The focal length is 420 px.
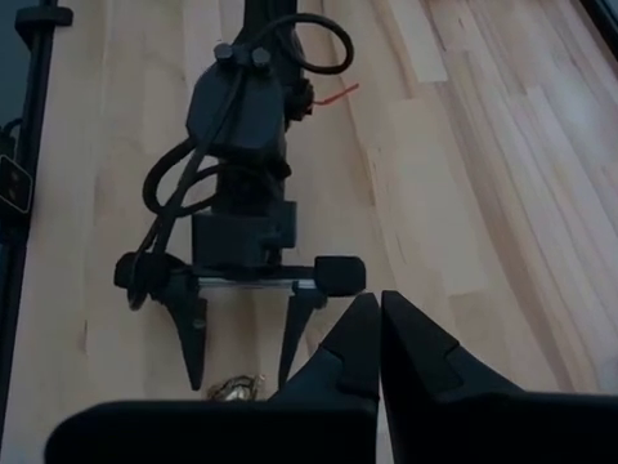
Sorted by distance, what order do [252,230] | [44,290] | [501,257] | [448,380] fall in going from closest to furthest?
[448,380]
[252,230]
[44,290]
[501,257]

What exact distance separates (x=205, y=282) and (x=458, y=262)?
24.3cm

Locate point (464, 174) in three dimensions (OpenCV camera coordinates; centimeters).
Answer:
(17.1, -6.3, 45.4)

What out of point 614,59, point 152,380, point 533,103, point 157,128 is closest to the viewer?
point 152,380

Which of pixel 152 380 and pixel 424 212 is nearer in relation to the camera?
pixel 152 380

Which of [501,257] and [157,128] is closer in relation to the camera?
[501,257]

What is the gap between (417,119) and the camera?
48.3 centimetres

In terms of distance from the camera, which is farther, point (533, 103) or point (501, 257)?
point (533, 103)

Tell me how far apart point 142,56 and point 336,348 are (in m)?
0.528

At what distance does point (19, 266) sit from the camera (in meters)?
0.385

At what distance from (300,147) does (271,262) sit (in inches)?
7.46

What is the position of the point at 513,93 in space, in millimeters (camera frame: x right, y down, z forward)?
(256, -173, 510)

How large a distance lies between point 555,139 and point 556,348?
0.826ft

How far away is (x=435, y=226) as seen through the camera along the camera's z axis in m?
0.424

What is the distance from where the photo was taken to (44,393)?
0.341 metres

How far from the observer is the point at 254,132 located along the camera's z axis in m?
0.263

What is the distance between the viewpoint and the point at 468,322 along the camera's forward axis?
1.251 ft

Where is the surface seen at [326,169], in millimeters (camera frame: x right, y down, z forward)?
(19, -67, 447)

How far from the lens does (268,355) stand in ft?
1.187

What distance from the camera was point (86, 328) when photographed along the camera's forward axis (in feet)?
1.198

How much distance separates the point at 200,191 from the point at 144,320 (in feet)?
0.443

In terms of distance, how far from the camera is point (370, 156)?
0.457m

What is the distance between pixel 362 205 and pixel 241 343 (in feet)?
0.592
